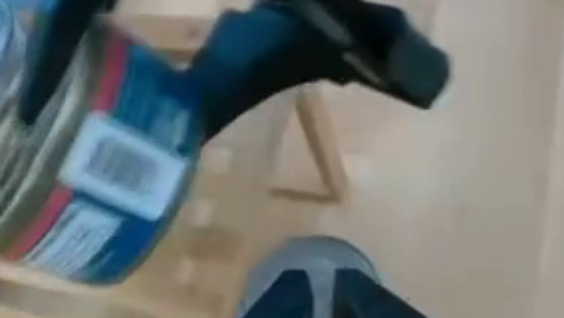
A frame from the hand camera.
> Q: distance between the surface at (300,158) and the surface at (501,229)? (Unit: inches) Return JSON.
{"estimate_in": 5.7}
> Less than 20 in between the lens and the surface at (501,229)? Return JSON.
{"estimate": true}
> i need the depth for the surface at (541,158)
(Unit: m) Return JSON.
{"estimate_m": 0.427}
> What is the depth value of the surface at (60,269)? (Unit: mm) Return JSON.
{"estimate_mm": 187}
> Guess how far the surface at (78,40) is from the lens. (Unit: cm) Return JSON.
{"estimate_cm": 17.5}
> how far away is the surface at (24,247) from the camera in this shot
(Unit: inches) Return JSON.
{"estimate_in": 7.1}
